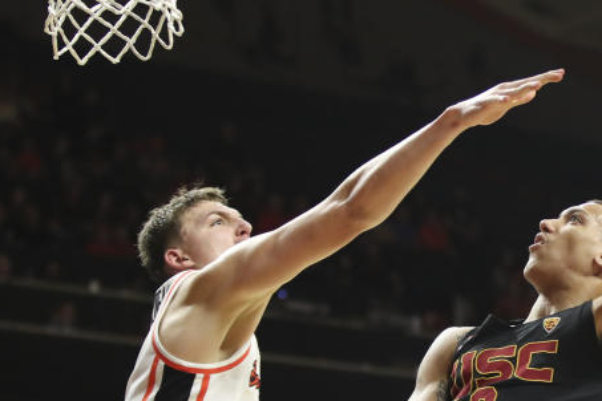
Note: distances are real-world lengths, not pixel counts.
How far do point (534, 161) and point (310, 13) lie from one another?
359 cm

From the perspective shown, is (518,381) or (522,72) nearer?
(518,381)

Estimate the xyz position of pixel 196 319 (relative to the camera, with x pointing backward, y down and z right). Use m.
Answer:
(-3.81, 0.28, -0.25)

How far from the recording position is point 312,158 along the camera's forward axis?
62.9 feet

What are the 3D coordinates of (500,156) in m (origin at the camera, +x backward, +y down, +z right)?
(-21.05, -0.59, 2.63)

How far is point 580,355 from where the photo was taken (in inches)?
153

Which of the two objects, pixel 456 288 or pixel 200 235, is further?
pixel 456 288

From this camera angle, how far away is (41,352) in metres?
12.0

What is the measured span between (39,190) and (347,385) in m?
3.69

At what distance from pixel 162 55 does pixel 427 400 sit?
50.2ft

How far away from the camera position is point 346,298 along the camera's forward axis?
49.5 feet

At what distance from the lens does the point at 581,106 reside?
22352mm

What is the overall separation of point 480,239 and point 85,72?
16.3 ft

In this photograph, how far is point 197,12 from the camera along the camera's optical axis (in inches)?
774

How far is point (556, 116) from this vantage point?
22.3 meters

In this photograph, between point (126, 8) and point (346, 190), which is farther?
point (126, 8)

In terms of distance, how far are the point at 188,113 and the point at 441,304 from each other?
4147mm

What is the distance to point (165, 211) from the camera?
4348mm

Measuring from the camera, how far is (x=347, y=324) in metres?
13.7

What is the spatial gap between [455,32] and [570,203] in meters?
3.02

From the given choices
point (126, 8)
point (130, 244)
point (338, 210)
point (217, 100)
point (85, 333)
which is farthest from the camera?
point (217, 100)

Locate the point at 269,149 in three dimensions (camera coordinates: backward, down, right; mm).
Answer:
(-18875, -602, -374)

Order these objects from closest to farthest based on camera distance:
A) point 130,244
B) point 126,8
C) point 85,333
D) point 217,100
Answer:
point 126,8 < point 85,333 < point 130,244 < point 217,100
